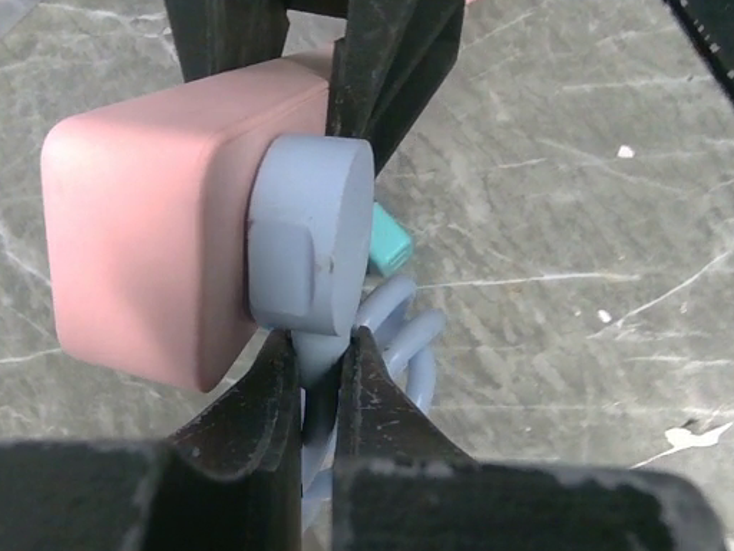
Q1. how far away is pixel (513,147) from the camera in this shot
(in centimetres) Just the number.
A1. 40.4

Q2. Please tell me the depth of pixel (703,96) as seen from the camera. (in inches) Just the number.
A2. 15.6

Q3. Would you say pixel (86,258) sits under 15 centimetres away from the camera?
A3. yes

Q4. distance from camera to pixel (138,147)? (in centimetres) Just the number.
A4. 8.6

